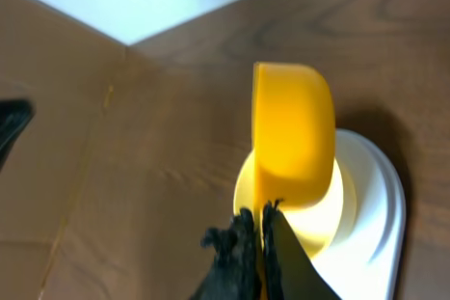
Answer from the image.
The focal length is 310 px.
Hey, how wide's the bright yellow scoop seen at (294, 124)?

3.0 cm

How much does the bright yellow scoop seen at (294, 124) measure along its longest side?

5.4 cm

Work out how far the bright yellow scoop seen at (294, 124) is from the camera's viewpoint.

10.9 cm

